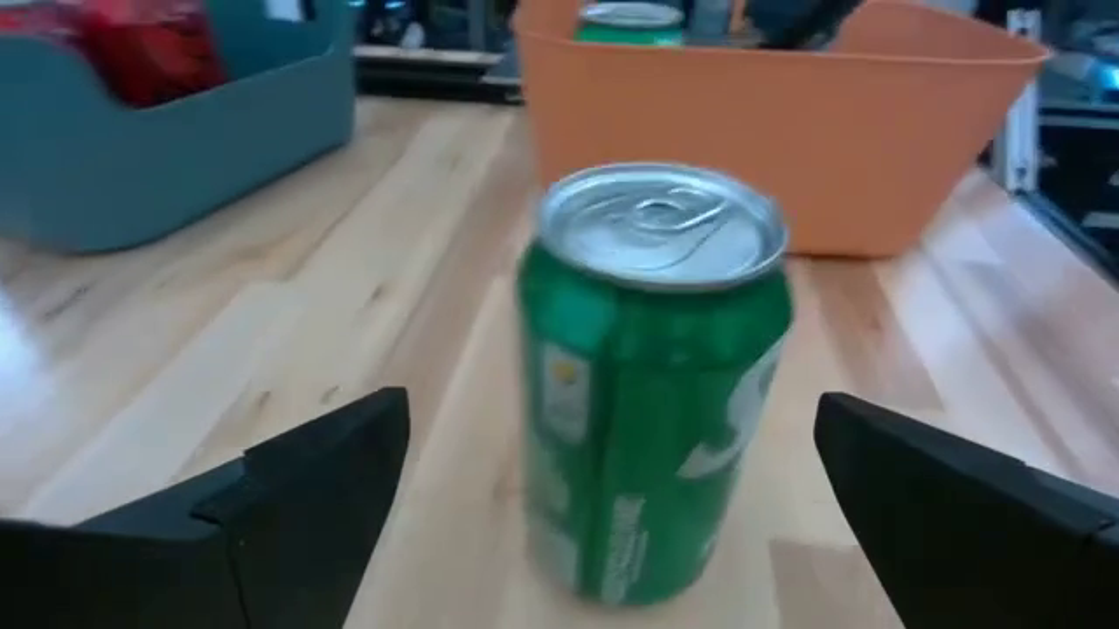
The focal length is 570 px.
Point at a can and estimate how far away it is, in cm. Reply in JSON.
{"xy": [656, 378], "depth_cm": 12.0}
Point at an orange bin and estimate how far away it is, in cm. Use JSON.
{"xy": [789, 121], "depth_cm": 29.7}
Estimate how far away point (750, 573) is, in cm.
19.1
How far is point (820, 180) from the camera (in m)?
0.319
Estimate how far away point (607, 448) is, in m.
0.134
